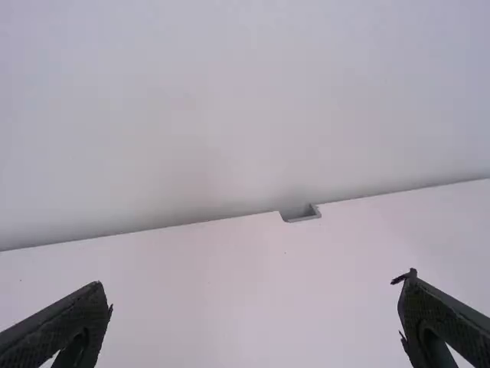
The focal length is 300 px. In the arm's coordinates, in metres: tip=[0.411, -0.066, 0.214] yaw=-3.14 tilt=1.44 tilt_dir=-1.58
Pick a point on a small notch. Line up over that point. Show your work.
Small notch: at (301, 214)
Where the gripper would land: below the image
Offset right in the image ≈ 0.097 m
Offset up in the image ≈ 0.349 m
Image right, in the arm's axes = (cos(yaw), sin(yaw)) = (cos(-3.14), sin(-3.14)) = (-1.000, -0.002)
Image up, in the arm's axes = (-sin(yaw), cos(yaw)) = (0.002, -1.000)
Move = offset right × image right + offset up × image up = 0.097 × (-1.000, -0.002) + 0.349 × (0.002, -1.000) = (-0.096, -0.349) m
Target = tip + move = (0.411, -0.066) + (-0.096, -0.349) = (0.315, -0.415) m
Distance to move = √((-0.096)² + (-0.349)²) = 0.362 m
Lined up before moving (within 0.02 m)? 0.362 ≥ 0.02, so no
